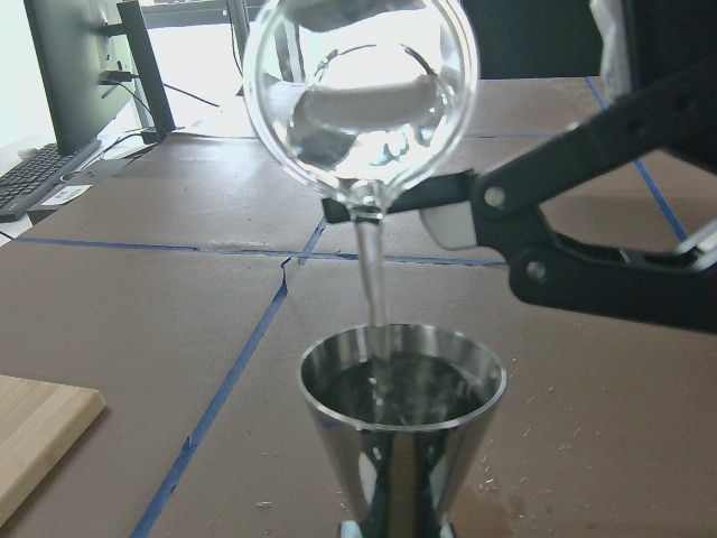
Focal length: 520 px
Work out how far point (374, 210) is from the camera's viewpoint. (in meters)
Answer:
I'd estimate 0.159 meters.
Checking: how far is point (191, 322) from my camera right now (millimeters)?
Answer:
Approximately 491 millimeters.
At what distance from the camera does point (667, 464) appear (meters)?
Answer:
Depth: 0.325 meters.
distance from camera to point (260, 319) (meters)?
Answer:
Roughly 0.486 meters.
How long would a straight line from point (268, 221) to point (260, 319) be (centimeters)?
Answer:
Best guess: 20.9 centimeters.
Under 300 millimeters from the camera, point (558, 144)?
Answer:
yes
